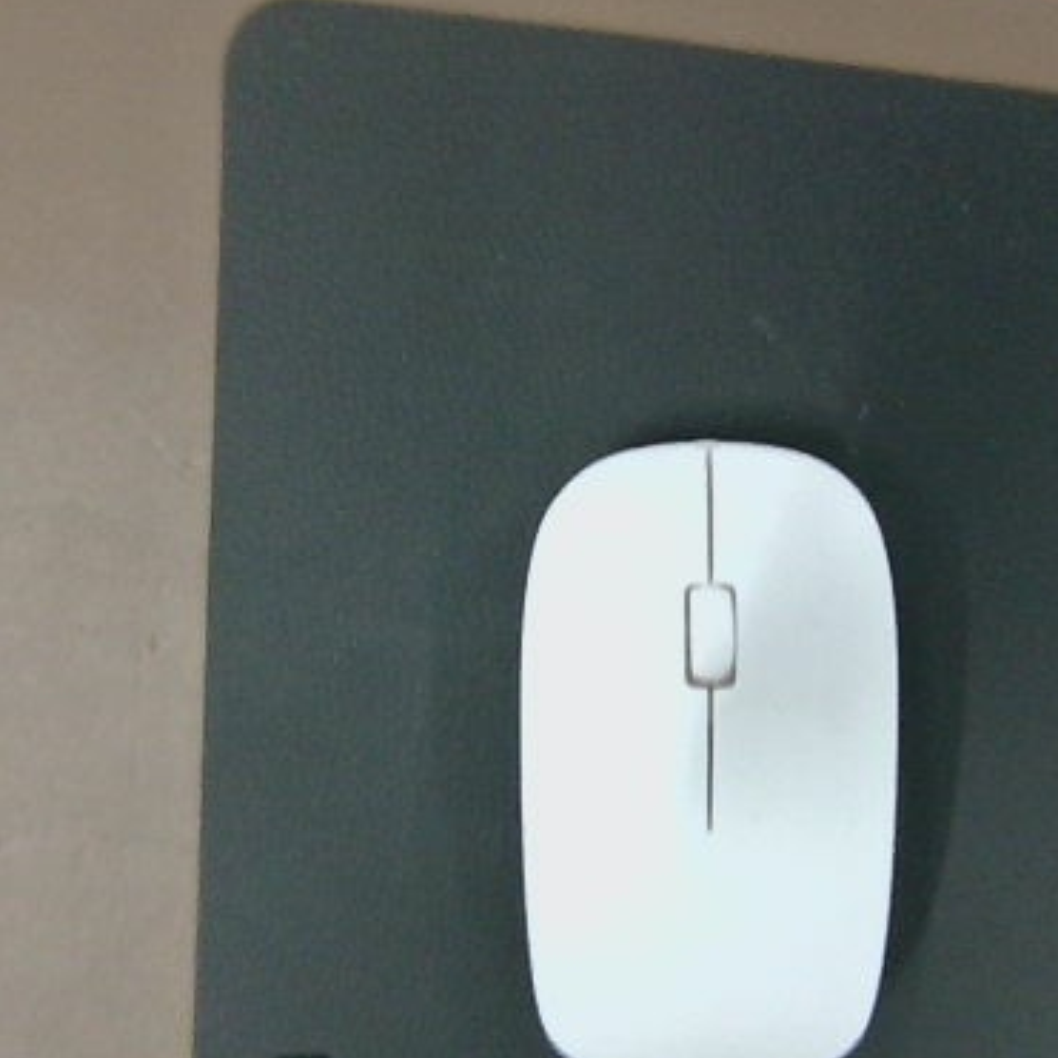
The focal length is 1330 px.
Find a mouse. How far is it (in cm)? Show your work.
Pixel: (708, 600)
Edge pixels: (520, 765), (896, 765)
Apparent size = 896 - 520 = 376 px
True size: about 5.7 cm
Distance = focal length * true size / apparent size = 1330 * 5.7 / 376 = 20.2 cm
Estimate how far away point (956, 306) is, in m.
0.202
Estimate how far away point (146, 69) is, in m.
0.194
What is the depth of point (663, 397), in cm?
20.6
